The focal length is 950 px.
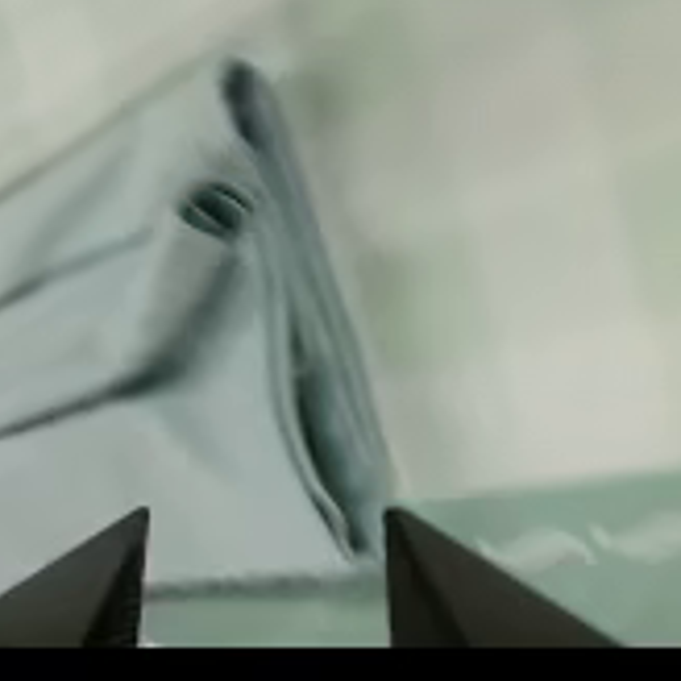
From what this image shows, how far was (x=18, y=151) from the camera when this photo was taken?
36.6cm

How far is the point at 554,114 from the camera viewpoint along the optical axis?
24.9cm

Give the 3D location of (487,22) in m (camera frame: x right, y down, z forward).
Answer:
(0.038, -0.083, 0.253)

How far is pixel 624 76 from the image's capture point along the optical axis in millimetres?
237

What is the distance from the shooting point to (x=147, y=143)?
1.073ft

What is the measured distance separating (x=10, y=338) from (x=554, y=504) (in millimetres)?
239

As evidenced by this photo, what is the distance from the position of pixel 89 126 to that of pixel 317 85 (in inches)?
3.98

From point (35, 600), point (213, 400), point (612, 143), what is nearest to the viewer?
point (35, 600)

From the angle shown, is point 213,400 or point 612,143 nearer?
point 612,143

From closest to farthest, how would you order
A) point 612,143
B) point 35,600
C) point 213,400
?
point 35,600 → point 612,143 → point 213,400

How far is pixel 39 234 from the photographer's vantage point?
0.369 metres

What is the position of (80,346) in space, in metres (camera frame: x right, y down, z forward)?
(-0.103, 0.002, 0.370)

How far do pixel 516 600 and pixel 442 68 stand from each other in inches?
6.32

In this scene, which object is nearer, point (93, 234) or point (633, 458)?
point (633, 458)

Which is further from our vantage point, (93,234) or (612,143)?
(93,234)

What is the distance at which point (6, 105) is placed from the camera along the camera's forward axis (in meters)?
0.365

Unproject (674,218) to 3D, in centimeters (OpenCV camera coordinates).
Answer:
(8.0, -3.0, 23.8)

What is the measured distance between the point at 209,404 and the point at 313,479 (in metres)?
0.048

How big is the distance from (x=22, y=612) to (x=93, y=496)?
25.7 cm

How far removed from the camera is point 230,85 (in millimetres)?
302

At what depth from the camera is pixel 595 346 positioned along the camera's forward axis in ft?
0.837

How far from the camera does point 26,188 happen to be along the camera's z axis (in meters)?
0.368

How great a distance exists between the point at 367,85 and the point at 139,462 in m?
0.174
